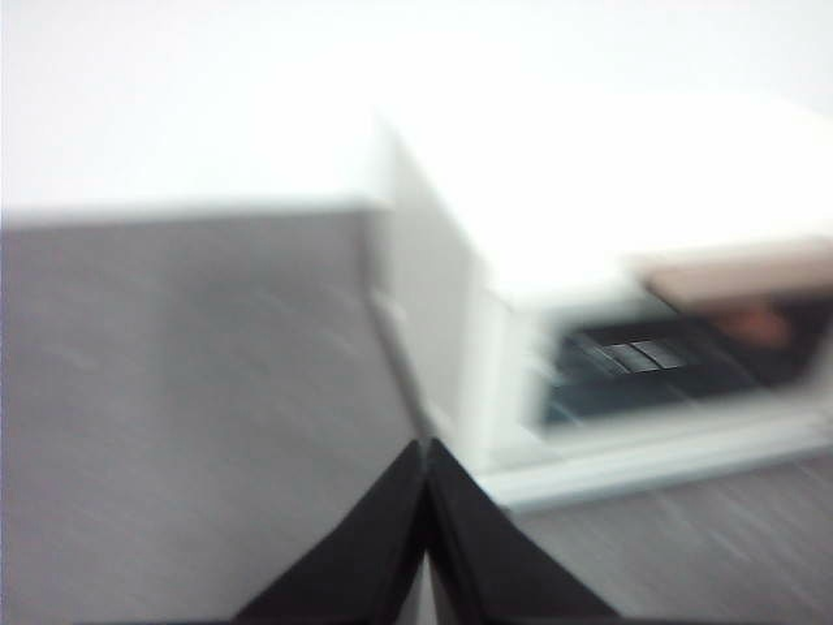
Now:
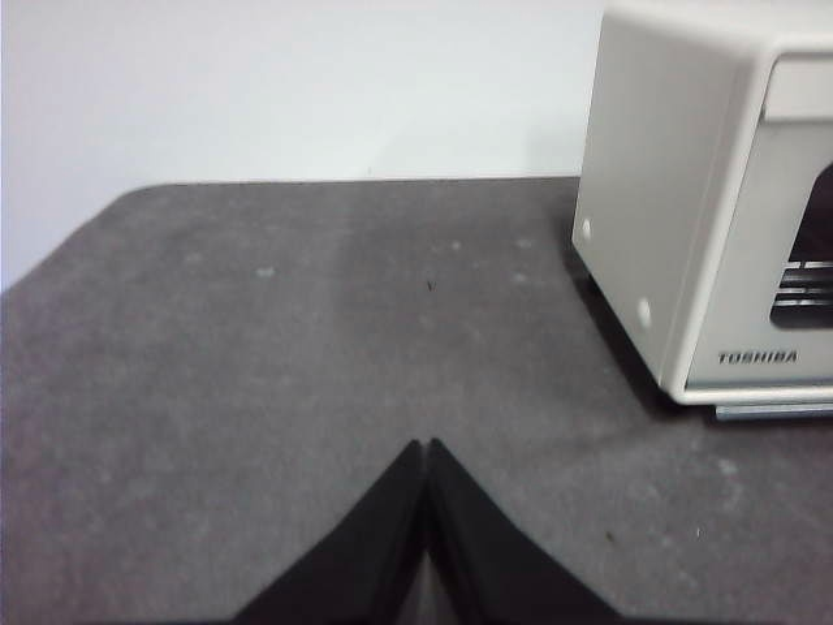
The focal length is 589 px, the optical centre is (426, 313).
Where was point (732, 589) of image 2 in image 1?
out of view
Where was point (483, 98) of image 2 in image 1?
[288, 131]
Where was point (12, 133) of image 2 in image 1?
out of view
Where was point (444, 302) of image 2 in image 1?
[255, 373]
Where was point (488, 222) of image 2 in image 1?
[300, 264]
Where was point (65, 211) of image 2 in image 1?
out of view
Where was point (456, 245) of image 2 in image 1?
[268, 297]
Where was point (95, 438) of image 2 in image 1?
out of view
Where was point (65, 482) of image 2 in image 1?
out of view
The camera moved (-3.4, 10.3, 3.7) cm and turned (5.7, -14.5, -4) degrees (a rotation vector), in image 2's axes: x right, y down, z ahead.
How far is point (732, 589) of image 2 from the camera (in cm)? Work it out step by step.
Match in image 1: out of view, so can't triangulate
Estimated depth ≈ 25.2 cm
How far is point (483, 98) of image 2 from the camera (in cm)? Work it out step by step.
Match in image 1: (288, 131)
Lens distortion: small
With the camera's turn undone = (288, 131) rotated by (-5.7, 14.5, 4) degrees = (451, 194)
Parallax in y = 194 - 98 = 96 px
Pixels from centre = 194 - 313 = -119 px
Depth = (focal length × move down - pixels from centre × move ahead) / parallax = (589 × 10.3 - (-119) × 3.7) / 96 = (6066.7 - (-440.3)) / 96 = 6507 / 96 = 67.8 cm
